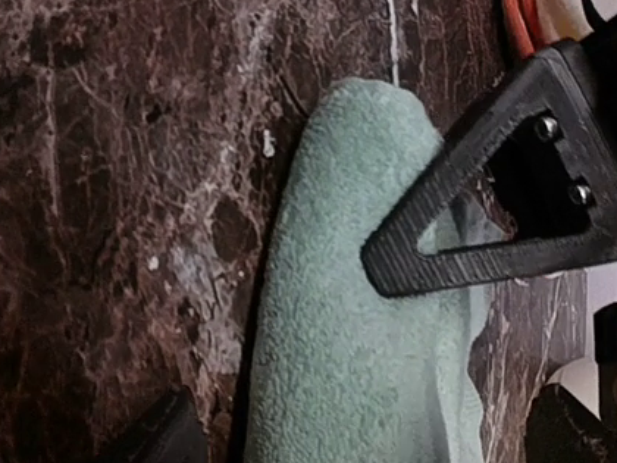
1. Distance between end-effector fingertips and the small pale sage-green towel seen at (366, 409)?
20 mm.
